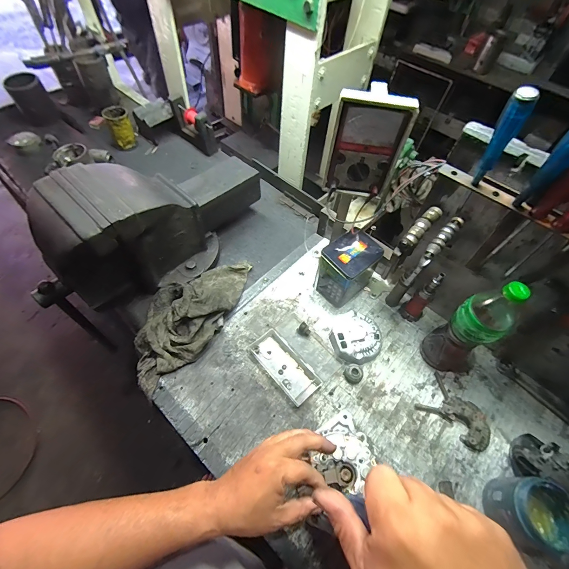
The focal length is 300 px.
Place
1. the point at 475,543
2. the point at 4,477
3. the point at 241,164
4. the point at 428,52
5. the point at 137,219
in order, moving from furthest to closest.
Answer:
the point at 428,52
the point at 4,477
the point at 241,164
the point at 137,219
the point at 475,543

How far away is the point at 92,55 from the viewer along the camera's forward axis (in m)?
0.945

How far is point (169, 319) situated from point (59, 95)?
113.5 centimetres

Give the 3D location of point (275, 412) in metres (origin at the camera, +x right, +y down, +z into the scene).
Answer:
(-0.018, 0.254, 0.598)

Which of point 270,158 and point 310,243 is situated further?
point 270,158

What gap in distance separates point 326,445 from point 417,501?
22.6 cm

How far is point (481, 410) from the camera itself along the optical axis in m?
0.624

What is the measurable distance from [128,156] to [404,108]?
3.206ft

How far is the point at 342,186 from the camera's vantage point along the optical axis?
0.598 metres

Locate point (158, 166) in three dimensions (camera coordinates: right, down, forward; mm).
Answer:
(-459, -429, 1106)

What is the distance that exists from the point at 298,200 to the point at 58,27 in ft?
3.476

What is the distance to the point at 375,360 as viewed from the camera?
0.671 m

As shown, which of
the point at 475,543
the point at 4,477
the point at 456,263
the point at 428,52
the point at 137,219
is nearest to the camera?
the point at 475,543

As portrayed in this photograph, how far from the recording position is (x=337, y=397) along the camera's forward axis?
62.4 cm

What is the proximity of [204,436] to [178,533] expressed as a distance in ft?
0.755

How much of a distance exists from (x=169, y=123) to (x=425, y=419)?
1208 millimetres

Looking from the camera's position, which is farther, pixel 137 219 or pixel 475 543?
pixel 137 219

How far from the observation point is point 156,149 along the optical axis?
43.47 inches

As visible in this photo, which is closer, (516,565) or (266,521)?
(516,565)

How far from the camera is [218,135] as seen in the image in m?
1.680

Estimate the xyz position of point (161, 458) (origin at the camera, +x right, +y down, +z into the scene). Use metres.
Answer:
(-0.518, 0.734, 1.274)

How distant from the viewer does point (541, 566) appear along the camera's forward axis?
0.502 m

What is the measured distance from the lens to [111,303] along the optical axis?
2.363 feet
